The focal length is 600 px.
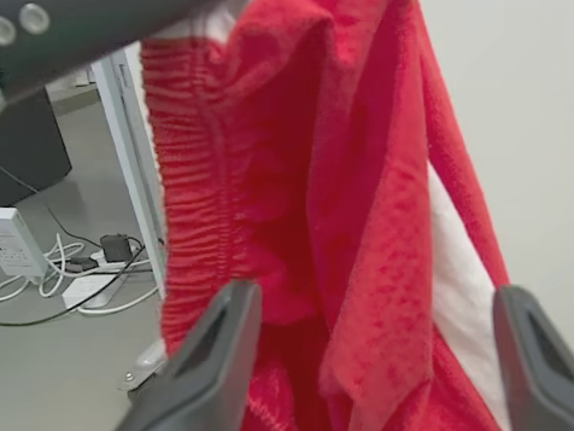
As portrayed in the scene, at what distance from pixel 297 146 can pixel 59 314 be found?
51.47 inches

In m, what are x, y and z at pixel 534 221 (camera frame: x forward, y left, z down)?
(0.708, -0.311, 0.006)

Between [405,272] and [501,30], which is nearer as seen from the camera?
[405,272]

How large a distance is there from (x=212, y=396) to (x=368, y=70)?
0.250ft

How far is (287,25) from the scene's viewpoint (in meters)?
0.12

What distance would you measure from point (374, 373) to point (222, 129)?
0.197 feet

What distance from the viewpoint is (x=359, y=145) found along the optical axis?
0.13 m

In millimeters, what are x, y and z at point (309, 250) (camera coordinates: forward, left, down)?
(138, -5, 8)

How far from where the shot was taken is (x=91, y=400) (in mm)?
1016

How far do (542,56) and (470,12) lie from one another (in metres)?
0.09

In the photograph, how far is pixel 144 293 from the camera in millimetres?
1345

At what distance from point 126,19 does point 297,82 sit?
1.31 inches

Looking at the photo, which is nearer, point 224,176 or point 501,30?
point 224,176

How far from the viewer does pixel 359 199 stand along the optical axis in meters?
0.13

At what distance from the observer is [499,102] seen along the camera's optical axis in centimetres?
67.5

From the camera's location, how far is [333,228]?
0.13 metres

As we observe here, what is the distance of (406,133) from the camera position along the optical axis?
0.12 m

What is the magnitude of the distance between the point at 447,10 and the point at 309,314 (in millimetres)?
611

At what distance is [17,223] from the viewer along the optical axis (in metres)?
1.34

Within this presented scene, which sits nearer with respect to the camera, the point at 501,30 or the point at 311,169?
the point at 311,169

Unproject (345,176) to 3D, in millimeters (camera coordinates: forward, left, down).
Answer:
(129, -13, -8)
